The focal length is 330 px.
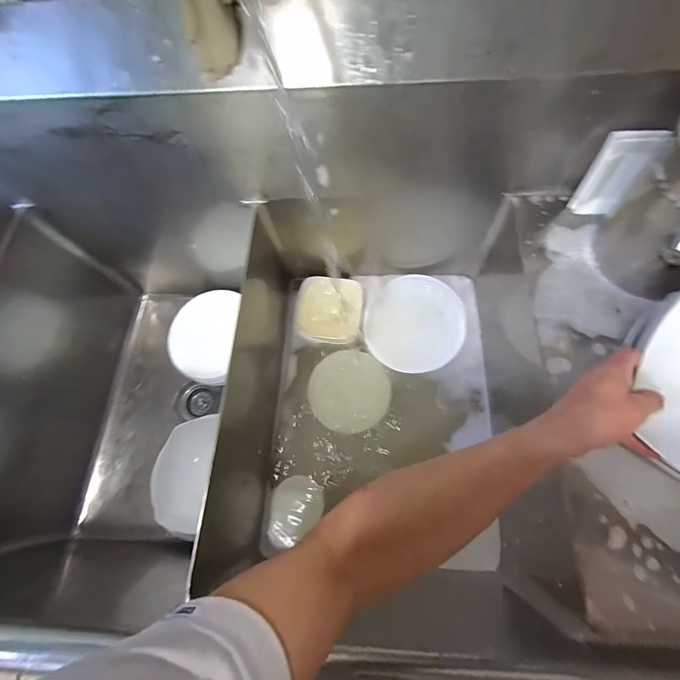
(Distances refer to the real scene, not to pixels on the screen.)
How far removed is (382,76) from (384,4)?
67mm

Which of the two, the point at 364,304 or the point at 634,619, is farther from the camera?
the point at 364,304

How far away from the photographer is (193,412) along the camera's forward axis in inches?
33.61

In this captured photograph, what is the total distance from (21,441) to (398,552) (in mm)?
841

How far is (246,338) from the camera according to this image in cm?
68.6

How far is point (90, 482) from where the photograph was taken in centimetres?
78.1

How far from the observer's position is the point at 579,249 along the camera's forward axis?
0.517 m

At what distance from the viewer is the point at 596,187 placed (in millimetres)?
495

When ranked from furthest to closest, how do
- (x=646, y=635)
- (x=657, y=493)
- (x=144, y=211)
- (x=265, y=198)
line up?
1. (x=144, y=211)
2. (x=265, y=198)
3. (x=657, y=493)
4. (x=646, y=635)

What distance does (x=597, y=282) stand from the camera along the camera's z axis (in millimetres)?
495

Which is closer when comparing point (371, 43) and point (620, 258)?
point (371, 43)

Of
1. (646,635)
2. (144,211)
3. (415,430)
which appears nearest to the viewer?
(646,635)

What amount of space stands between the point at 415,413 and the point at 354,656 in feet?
1.434

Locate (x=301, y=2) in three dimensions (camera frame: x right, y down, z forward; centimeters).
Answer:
(-4.4, -38.6, 38.3)

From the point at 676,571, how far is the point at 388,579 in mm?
366

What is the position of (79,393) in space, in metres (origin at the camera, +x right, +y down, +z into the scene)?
(-0.633, 0.131, 0.844)

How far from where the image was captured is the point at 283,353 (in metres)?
0.778

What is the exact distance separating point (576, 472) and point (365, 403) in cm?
40.2

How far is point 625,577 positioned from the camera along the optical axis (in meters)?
0.369

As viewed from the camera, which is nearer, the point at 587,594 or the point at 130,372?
the point at 587,594

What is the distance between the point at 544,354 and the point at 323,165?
1.452 feet

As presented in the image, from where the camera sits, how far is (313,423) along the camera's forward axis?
72.8 cm

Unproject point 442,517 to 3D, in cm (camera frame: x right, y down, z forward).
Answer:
(8.5, 14.7, 27.5)
